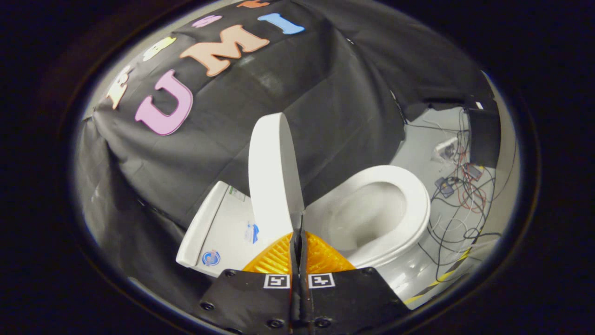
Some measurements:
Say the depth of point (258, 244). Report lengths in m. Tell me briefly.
It's roughly 0.367 meters from the lens.
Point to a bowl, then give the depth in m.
(371, 214), 0.458 meters
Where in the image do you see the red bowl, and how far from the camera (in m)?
This photo doesn't show any red bowl.
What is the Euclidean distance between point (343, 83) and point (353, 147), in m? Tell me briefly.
Looks like 0.410 meters.
